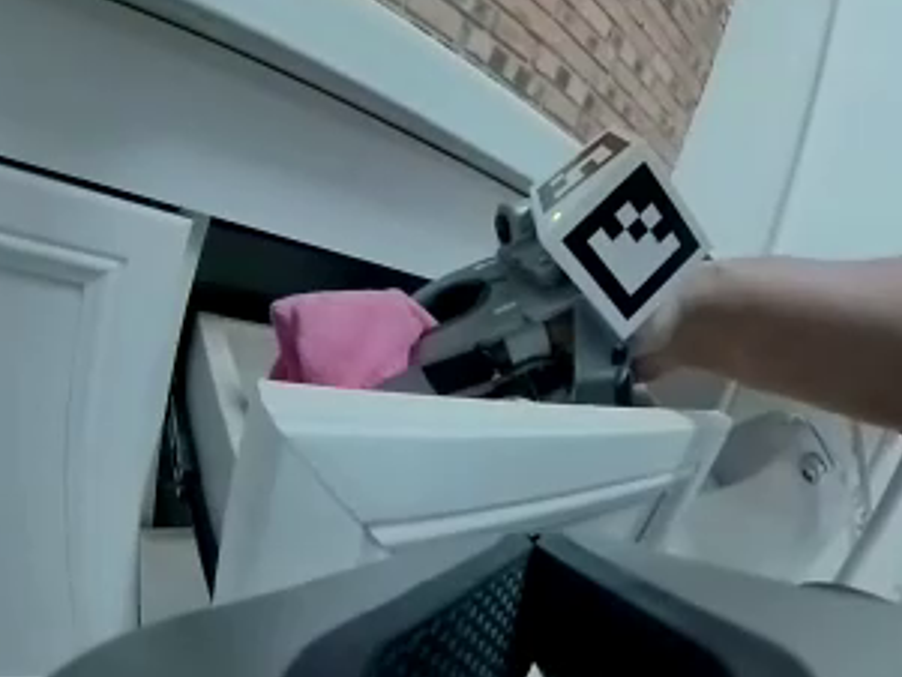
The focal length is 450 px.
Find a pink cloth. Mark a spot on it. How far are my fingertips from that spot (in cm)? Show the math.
Where the fingertips would meet: at (543, 509), depth ~ 11.0 cm
Pink cloth: at (355, 339), depth ~ 19.0 cm
Forward = object depth - fingertip depth = 19.0 - 11.0 = 8.0 cm
Right of the fingertips ~ -7.7 cm
Down from the fingertips ~ -3.7 cm
Total distance = sqrt(forward**2 + right**2 + down**2) = sqrt(8.0**2 + (-7.7)**2 + (-3.7)**2) = 11.7 cm
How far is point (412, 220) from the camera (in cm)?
31.7
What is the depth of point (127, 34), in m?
0.169
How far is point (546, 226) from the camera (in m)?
0.185
